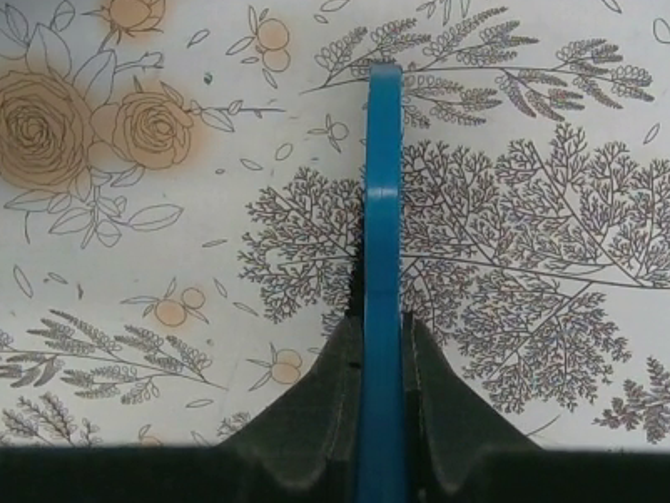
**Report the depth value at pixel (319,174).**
22.4 centimetres.

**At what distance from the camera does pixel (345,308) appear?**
I'd say 23.9 centimetres.

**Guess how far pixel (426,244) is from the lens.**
Estimated at 22.7 centimetres.

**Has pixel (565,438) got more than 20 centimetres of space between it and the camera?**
yes

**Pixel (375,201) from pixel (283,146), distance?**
They're about 9.2 centimetres apart.

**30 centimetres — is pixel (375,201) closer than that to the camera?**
yes

